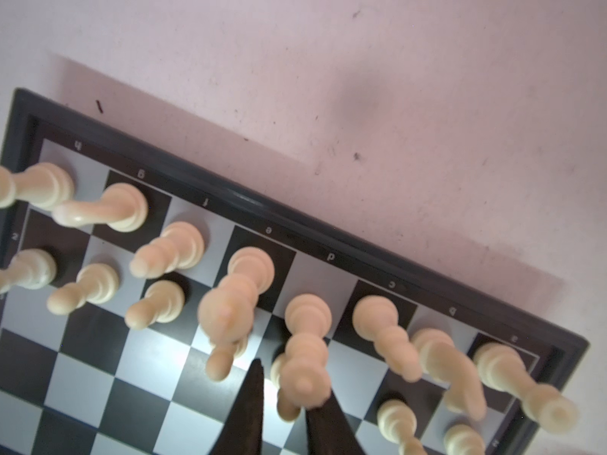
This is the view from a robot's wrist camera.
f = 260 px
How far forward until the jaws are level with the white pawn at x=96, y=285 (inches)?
0.8 inches
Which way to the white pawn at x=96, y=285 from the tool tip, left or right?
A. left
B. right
A. left
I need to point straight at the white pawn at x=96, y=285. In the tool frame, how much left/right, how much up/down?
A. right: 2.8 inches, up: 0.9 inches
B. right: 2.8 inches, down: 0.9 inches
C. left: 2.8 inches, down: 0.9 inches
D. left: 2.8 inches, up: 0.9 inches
D. left: 2.8 inches, up: 0.9 inches
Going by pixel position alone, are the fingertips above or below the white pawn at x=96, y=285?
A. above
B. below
B. below
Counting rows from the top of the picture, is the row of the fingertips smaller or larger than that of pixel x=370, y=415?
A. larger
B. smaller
B. smaller
